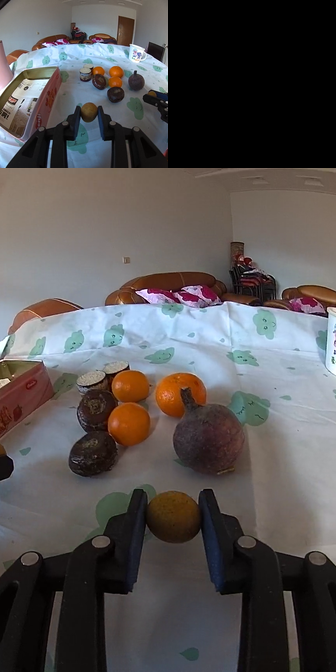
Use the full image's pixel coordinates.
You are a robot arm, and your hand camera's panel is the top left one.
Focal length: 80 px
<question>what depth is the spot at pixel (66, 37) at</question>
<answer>Depth: 316.4 centimetres.</answer>
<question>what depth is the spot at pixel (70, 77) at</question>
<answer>Depth: 24.5 centimetres.</answer>
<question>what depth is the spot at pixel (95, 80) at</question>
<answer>Depth: 19.2 centimetres.</answer>
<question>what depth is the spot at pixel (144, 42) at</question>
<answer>Depth: 224.0 centimetres.</answer>
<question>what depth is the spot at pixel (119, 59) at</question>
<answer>Depth: 39.5 centimetres.</answer>
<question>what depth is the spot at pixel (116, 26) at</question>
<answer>Depth: 310.9 centimetres.</answer>
